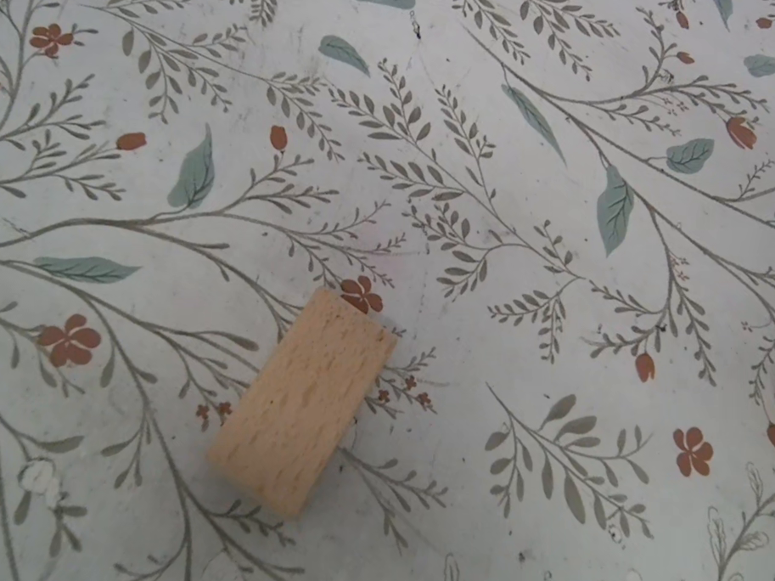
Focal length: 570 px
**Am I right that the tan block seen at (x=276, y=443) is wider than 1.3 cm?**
yes

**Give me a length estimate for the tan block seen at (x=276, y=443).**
5.8 cm

